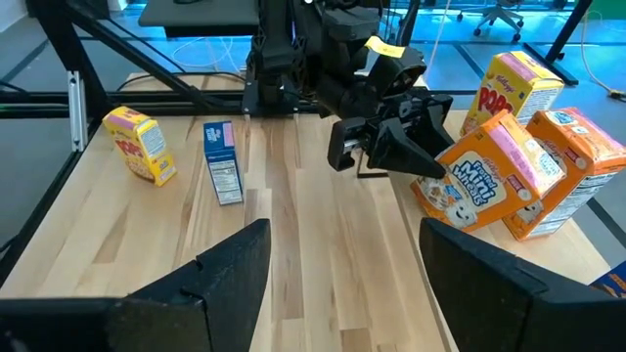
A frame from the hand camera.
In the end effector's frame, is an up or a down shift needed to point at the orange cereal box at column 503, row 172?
down
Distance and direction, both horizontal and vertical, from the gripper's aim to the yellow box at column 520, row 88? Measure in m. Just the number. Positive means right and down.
0.212, -0.024
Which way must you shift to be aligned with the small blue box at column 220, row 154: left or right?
left
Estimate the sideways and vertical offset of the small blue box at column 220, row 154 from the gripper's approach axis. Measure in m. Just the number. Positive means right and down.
-0.153, 0.076
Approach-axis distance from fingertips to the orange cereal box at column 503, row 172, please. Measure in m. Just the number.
0.149
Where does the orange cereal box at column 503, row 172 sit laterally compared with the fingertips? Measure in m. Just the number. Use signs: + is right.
0.142
